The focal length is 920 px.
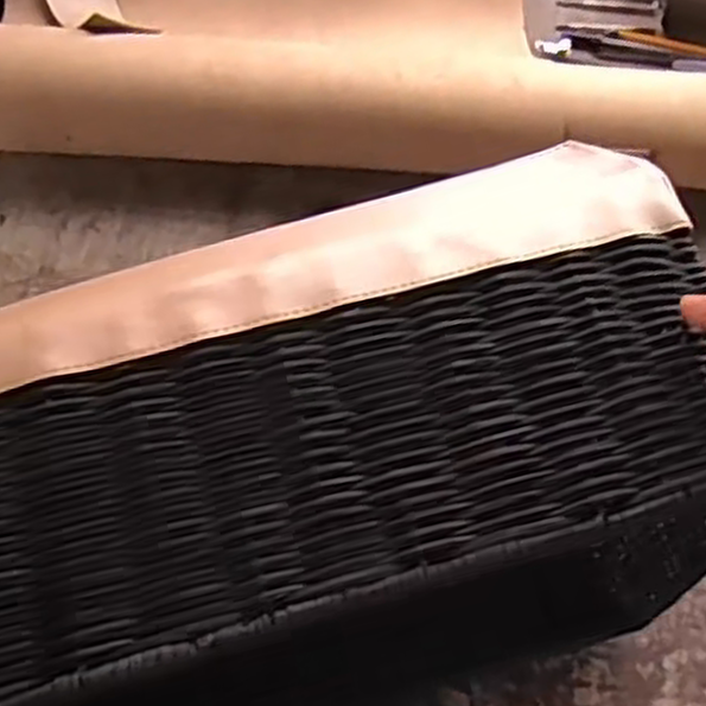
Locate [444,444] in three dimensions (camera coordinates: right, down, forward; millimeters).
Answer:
(37, 37, 373)

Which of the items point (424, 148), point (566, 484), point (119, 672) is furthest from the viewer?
point (424, 148)

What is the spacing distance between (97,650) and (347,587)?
0.304 ft

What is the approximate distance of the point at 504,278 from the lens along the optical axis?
409 mm

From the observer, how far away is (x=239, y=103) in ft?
2.50

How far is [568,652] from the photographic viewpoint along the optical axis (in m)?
0.63

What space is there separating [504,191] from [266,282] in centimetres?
12.4

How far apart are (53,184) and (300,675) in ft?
1.51

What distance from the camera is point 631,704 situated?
0.62m

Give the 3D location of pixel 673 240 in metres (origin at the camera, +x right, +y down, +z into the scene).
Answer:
(0.152, -0.053, 0.430)

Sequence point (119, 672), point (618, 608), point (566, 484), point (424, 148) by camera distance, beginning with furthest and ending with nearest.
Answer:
point (424, 148) → point (618, 608) → point (566, 484) → point (119, 672)

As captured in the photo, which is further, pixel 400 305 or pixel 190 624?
pixel 400 305

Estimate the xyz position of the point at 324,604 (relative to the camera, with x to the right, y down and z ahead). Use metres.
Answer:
(-0.010, 0.093, 0.341)

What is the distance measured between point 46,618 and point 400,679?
1.089ft

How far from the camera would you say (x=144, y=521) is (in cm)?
35.1

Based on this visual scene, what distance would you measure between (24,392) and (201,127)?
1.458ft

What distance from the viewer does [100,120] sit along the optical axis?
76.3cm

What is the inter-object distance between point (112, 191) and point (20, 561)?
506 mm

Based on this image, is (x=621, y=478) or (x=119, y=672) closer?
(x=119, y=672)

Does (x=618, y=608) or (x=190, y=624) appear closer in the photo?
(x=190, y=624)

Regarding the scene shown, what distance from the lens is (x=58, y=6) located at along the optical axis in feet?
2.84

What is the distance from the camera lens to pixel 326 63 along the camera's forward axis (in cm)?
76.0

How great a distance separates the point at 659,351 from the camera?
1.292ft
